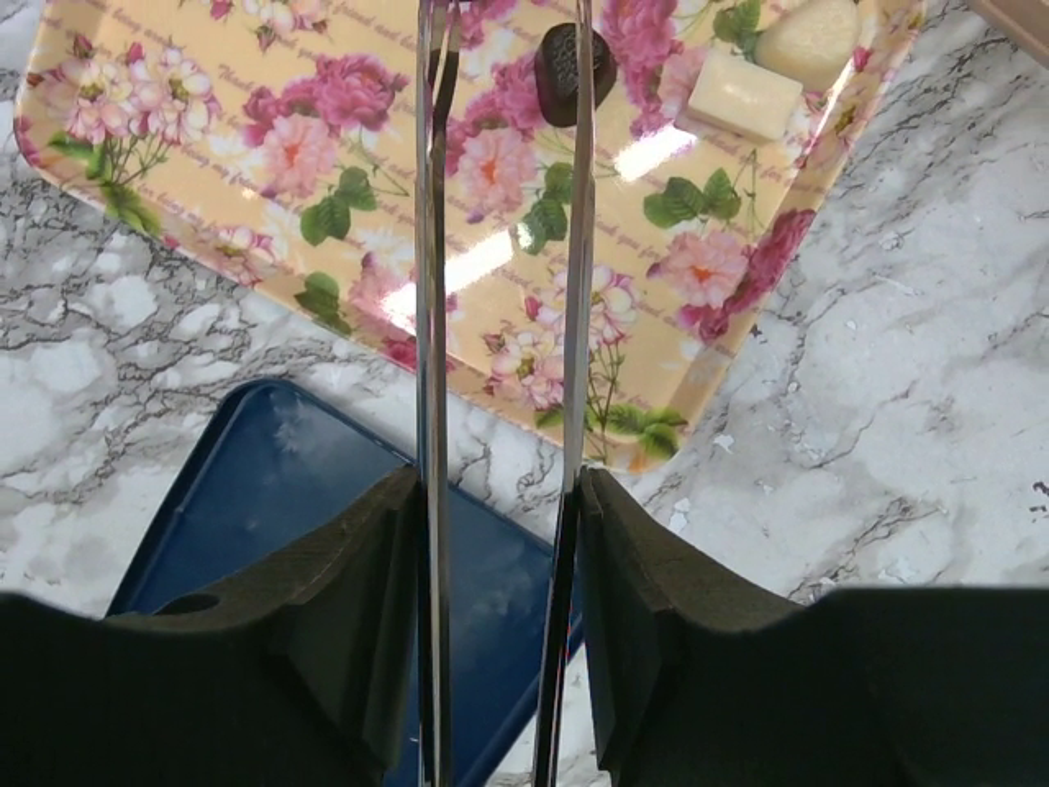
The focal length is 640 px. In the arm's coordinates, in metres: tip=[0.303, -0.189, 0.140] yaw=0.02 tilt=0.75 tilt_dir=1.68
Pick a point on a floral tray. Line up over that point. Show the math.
Floral tray: at (241, 130)
Going straight down, the gripper lands at: (536, 413)
Gap right in the picture ≈ -0.120 m
Gap up in the picture ≈ 0.114 m
Picture right, in the arm's axes = (cos(yaw), sin(yaw)) = (cos(0.02), sin(0.02)) = (1.000, 0.020)
Picture up, in the arm's axes = (-sin(yaw), cos(yaw)) = (-0.020, 1.000)
Move = gap right * picture right + gap up * picture up = -0.120 * (1.000, 0.020) + 0.114 * (-0.020, 1.000) = (-0.122, 0.112) m
New position = tip + move = (0.303, -0.189) + (-0.122, 0.112) = (0.181, -0.077) m
Distance to move = sqrt((-0.122)^2 + 0.112^2) = 0.166 m
Lined up before moving (within 0.02 m)? 0.166 >= 0.02, so no
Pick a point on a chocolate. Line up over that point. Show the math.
Chocolate: at (554, 61)
Going straight down, the gripper lands at: (536, 413)
Gap right in the picture ≈ 0.008 m
Gap up in the picture ≈ 0.130 m
Picture right, in the arm's axes = (cos(yaw), sin(yaw)) = (cos(0.02), sin(0.02)) = (1.000, 0.020)
Picture up, in the arm's axes = (-sin(yaw), cos(yaw)) = (-0.020, 1.000)
Move = gap right * picture right + gap up * picture up = 0.008 * (1.000, 0.020) + 0.130 * (-0.020, 1.000) = (0.005, 0.130) m
New position = tip + move = (0.303, -0.189) + (0.005, 0.130) = (0.308, -0.059) m
Distance to move = sqrt(0.005^2 + 0.130^2) = 0.130 m
Lined up before moving (within 0.02 m)? 0.130 >= 0.02, so no
